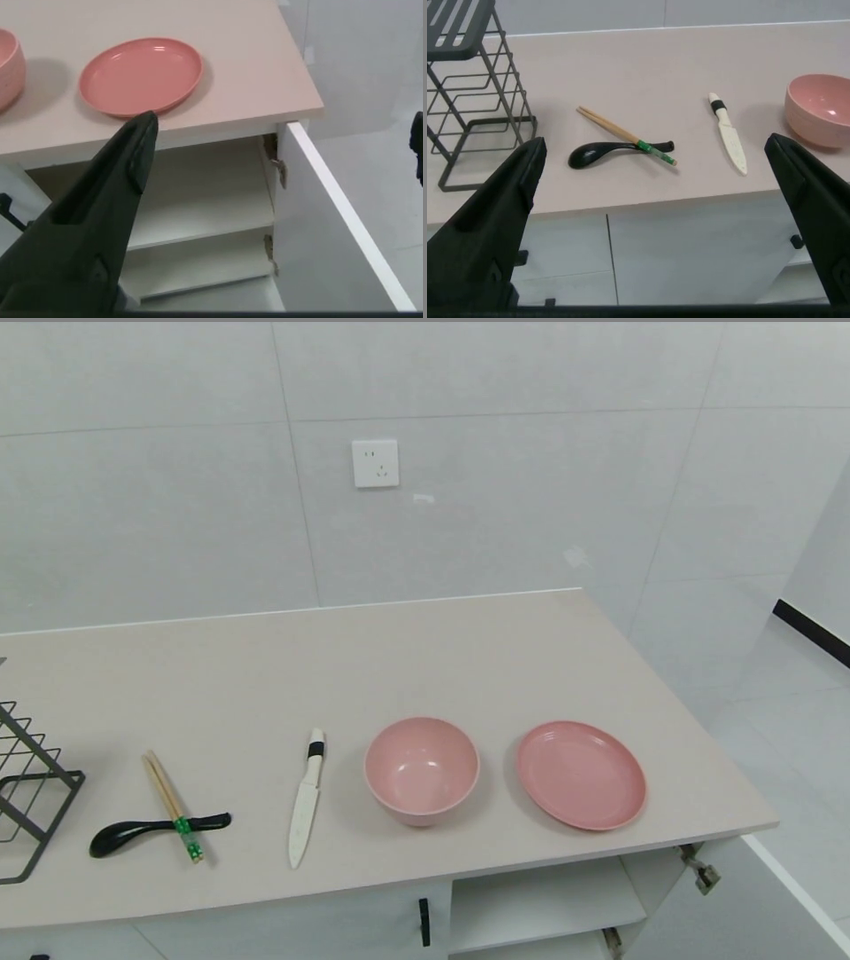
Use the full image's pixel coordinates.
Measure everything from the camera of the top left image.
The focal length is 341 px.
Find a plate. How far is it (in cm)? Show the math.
Position in the image: (140, 74)
Edges: (80, 87), (203, 68)
Apparent size = sqrt((203 - 80)**2 + (87 - 68)**2) = 124 px
Real size ~ 16.8 cm
Depth = focal length * real size / apparent size = 341 * 16.8 / 124 = 46.2 cm
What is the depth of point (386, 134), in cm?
138.1
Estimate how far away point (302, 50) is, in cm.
112.7
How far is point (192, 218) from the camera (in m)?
0.736
